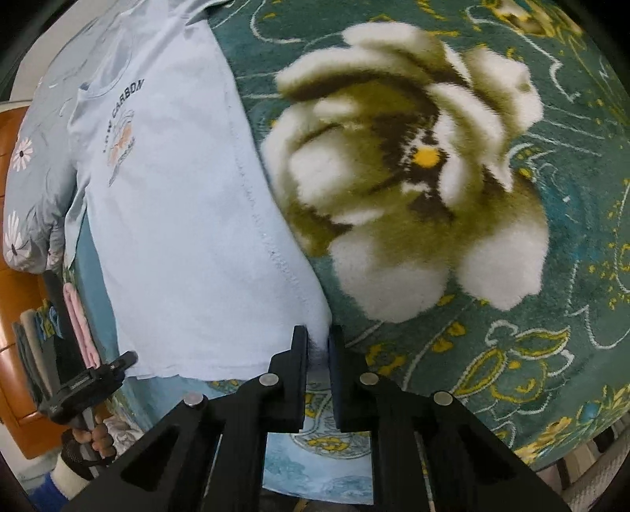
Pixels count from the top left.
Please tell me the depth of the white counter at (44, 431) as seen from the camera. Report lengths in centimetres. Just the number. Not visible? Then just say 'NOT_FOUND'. NOT_FOUND
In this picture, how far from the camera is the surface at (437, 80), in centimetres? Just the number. 7.1
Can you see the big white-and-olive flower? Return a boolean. true
